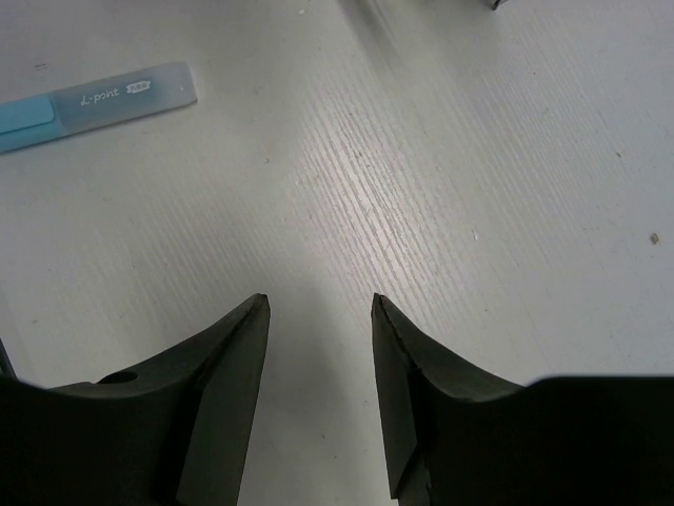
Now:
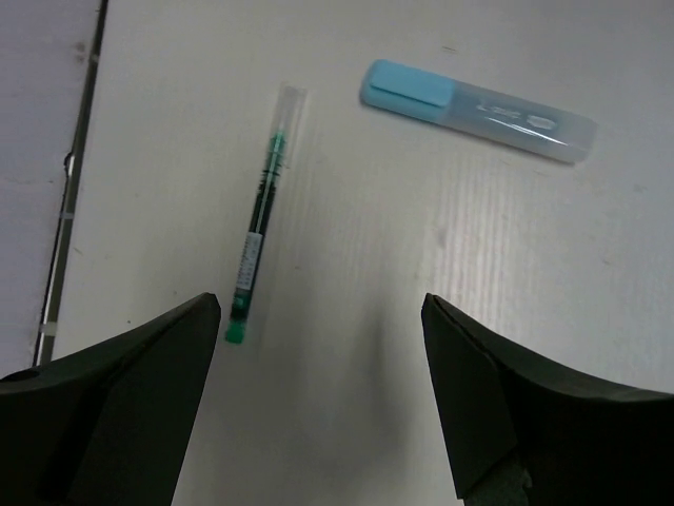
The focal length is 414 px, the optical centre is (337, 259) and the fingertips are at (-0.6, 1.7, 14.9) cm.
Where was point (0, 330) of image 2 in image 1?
out of view
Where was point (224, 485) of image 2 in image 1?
out of view
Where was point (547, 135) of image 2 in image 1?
[151, 93]
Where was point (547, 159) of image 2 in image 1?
[174, 109]
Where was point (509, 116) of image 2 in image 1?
[110, 96]
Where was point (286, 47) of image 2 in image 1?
out of view
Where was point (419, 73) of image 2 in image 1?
[13, 104]
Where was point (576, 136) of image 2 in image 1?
[176, 80]
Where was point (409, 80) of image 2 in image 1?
[8, 115]
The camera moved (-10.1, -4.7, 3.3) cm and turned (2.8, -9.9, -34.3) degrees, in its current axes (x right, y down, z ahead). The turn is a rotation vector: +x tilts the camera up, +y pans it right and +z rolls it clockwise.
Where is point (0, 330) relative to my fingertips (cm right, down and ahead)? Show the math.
Same point in image 1: out of view, so can't triangulate
Depth ≈ 22.6 cm
Right of the camera ≈ -18.7 cm
Down from the camera ≈ 3.9 cm
Offset = (right, down, depth) - fingertips = (-18.7, 3.9, 22.6) - (-0.6, 1.7, 14.9) = (-18.1, 2.2, 7.7) cm
Would closing now pinch that exact spot? no
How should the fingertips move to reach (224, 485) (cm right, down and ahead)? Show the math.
Same point in image 1: out of view, so can't triangulate
Depth ≈ 21.5 cm
Right of the camera ≈ -5.9 cm
Down from the camera ≈ 11.9 cm
Offset = (right, down, depth) - fingertips = (-5.9, 11.9, 21.5) - (-0.6, 1.7, 14.9) = (-5.3, 10.2, 6.6) cm
Would closing now pinch that exact spot? no
